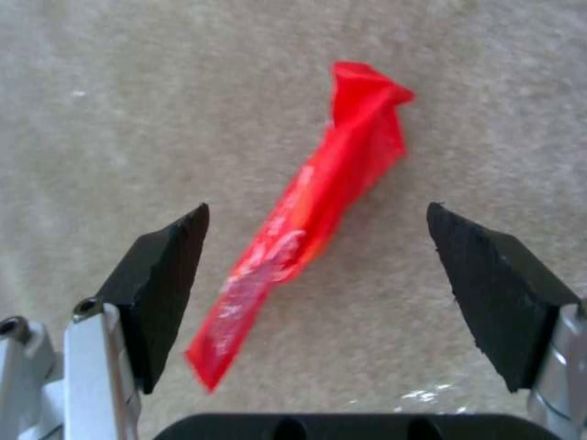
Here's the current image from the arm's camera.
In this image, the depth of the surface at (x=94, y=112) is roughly 32.2 centimeters.
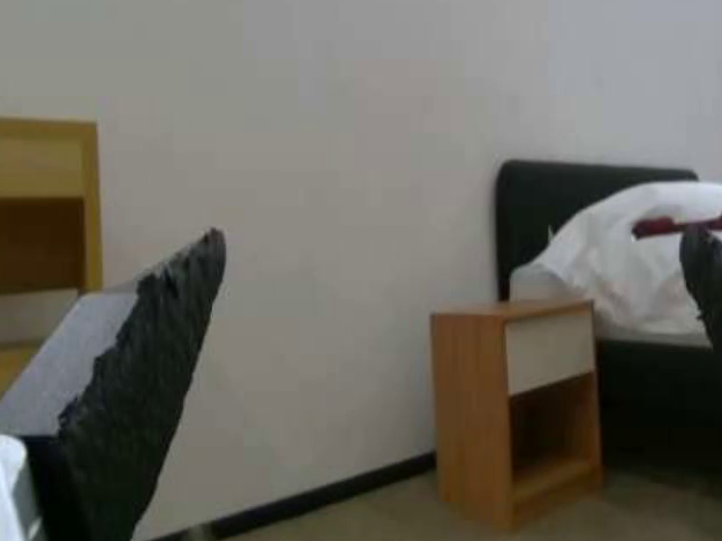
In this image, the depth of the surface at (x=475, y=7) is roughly 209.8 centimeters.
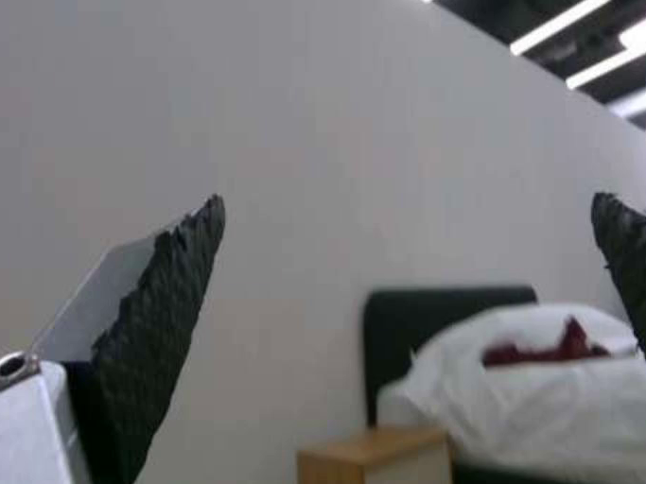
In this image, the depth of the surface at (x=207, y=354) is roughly 160.0 centimeters.
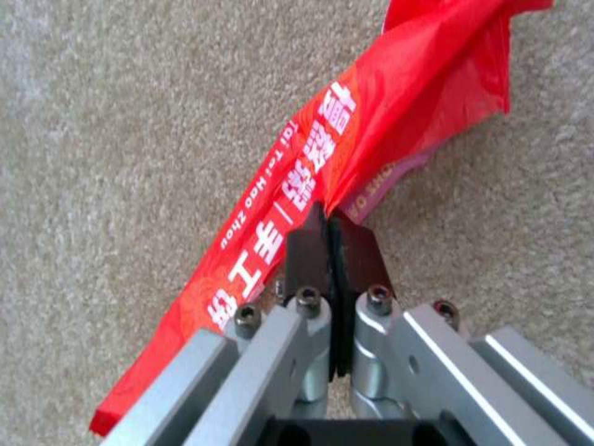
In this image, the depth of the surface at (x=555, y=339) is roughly 11.6 centimeters.
